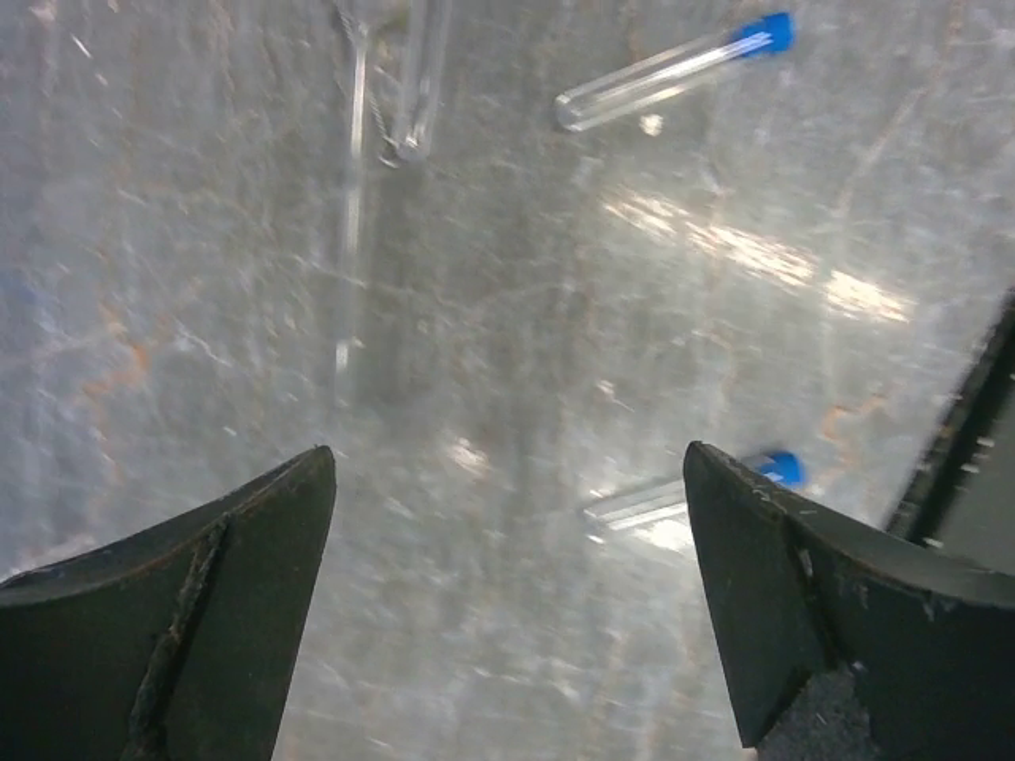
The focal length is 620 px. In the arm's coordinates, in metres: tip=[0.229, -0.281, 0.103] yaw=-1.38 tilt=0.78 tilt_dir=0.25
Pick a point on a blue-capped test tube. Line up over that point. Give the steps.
Blue-capped test tube: at (671, 72)
Going straight down, the gripper lands at: (524, 407)
Gap right in the picture ≈ 0.053 m
Gap up in the picture ≈ 0.123 m
Picture right, in the arm's axes = (cos(yaw), sin(yaw)) = (cos(-1.38), sin(-1.38)) = (0.190, -0.982)
Picture up, in the arm's axes = (-sin(yaw), cos(yaw)) = (0.982, 0.190)
Move = gap right × picture right + gap up × picture up = 0.053 × (0.190, -0.982) + 0.123 × (0.982, 0.190) = (0.131, -0.029) m
New position = tip + move = (0.229, -0.281) + (0.131, -0.029) = (0.360, -0.310) m
Length of the move = √(0.131² + (-0.029)²) = 0.134 m
Lined up before the move (within 0.02 m)? 0.134 ≥ 0.02, so no
